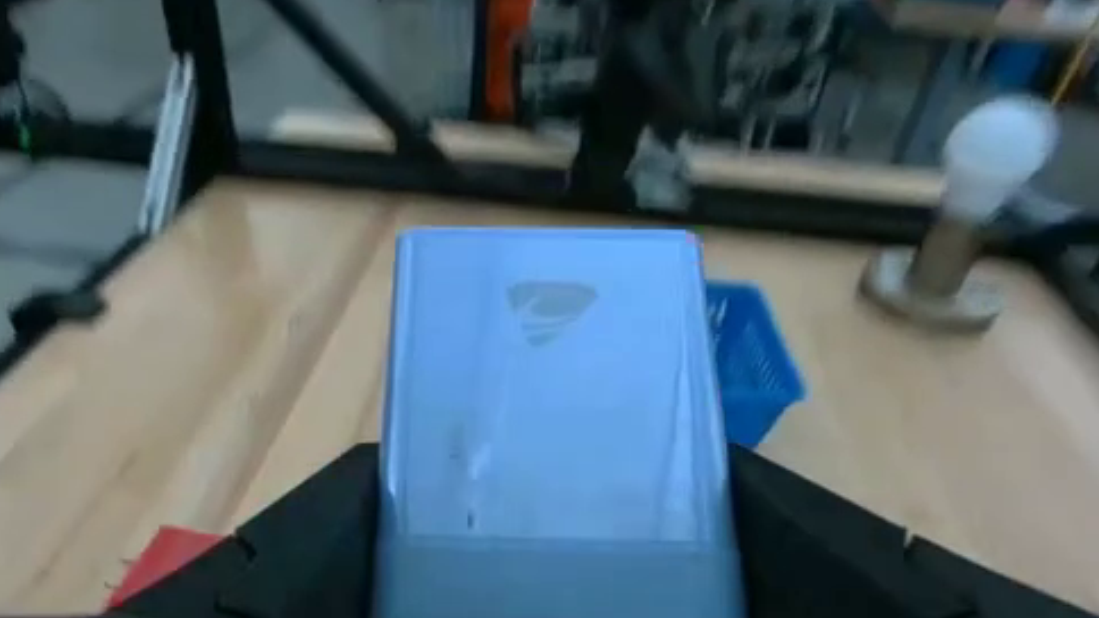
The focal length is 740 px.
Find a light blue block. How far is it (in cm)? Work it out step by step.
Location: (548, 398)
Edges: (384, 425), (722, 433)
Apparent size = sqrt((722 - 384)^2 + (433 - 425)^2) = 338 px
Physical size ≈ 4.4 cm
Distance from the camera = focal length * physical size / apparent size = 740 * 4.4 / 338 = 9.6 cm
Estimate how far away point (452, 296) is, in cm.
10.4
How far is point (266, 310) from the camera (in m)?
0.52
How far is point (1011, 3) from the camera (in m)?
1.79
